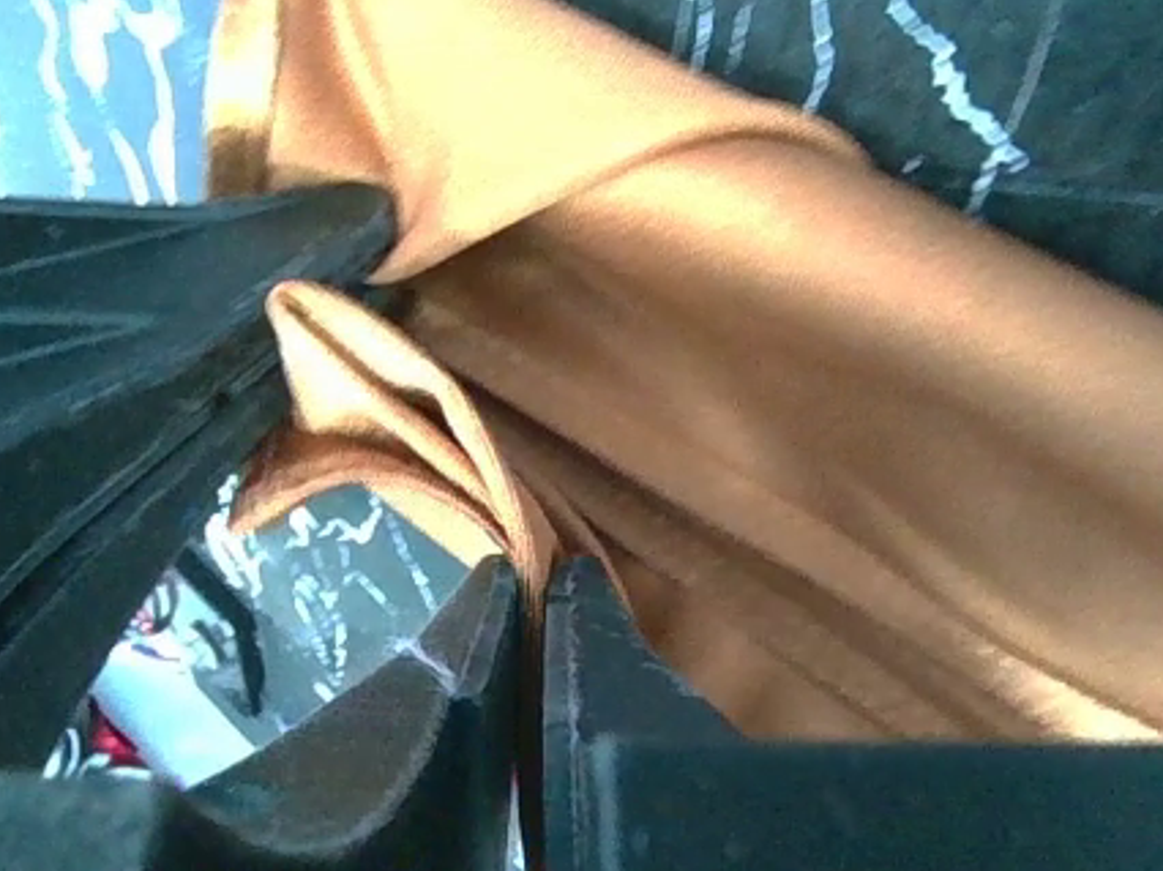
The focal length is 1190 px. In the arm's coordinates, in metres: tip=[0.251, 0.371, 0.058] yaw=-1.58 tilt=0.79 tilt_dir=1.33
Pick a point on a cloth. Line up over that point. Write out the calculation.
Cloth: pixel (970, 514)
Where the gripper would land: (672, 471)
Gap right in the picture ≈ 0.040 m
Gap up in the picture ≈ 0.015 m (measured parallel to the ground, though from here the point appears below the landing spot)
Picture right, in the arm's axes = (cos(yaw), sin(yaw)) = (cos(-1.58), sin(-1.58)) = (-0.009, -1.000)
Picture up, in the arm's axes = (-sin(yaw), cos(yaw)) = (1.000, -0.009)
Move = gap right · picture right + gap up · picture up = 0.040 · (-0.009, -1.000) + 0.015 · (1.000, -0.009) = (0.015, -0.040) m
Target = tip + move = (0.251, 0.371) + (0.015, -0.040) = (0.266, 0.331) m
Length of the move = √(0.015² + (-0.040)²) = 0.043 m
Lined up to begin with (within 0.02 m)? 0.043 ≥ 0.02, so no
